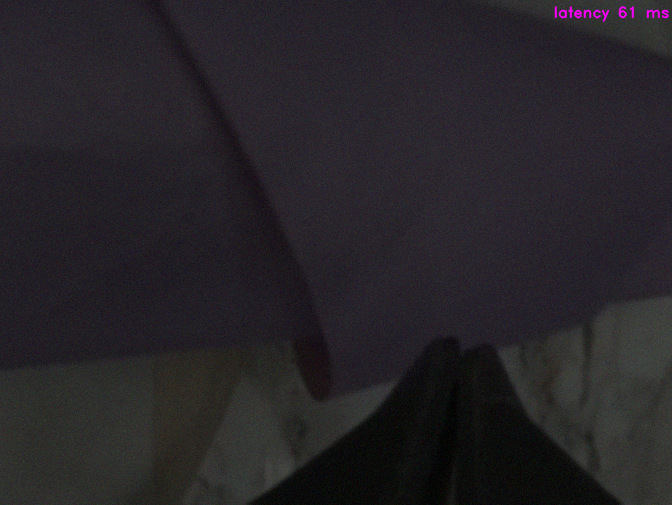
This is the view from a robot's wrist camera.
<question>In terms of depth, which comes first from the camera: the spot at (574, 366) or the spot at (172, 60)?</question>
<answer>The spot at (172, 60).</answer>
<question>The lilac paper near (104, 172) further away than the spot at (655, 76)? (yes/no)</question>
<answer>No.</answer>
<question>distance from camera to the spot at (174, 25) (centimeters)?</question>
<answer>16.0 centimetres.</answer>
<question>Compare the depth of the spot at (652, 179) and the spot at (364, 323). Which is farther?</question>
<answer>The spot at (652, 179).</answer>
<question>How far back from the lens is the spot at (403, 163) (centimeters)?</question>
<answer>17.3 centimetres.</answer>
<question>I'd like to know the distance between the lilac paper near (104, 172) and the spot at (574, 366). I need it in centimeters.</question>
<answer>17.0 centimetres.</answer>
